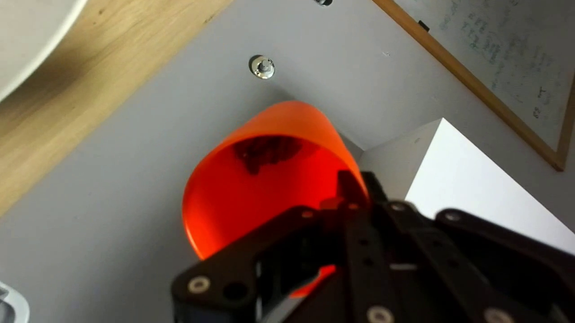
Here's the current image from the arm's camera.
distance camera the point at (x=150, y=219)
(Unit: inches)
Approx. 29.6 in.
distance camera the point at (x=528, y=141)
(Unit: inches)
Approx. 51.8 in.
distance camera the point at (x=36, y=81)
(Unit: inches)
Approx. 10.0 in.
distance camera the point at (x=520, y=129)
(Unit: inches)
Approx. 51.5 in.
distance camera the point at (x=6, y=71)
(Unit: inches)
Approx. 4.8 in.
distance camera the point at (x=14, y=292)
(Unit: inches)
Approx. 24.6 in.
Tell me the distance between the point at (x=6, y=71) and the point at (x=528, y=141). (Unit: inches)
Approx. 62.8 in.
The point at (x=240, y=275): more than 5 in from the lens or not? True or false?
False.
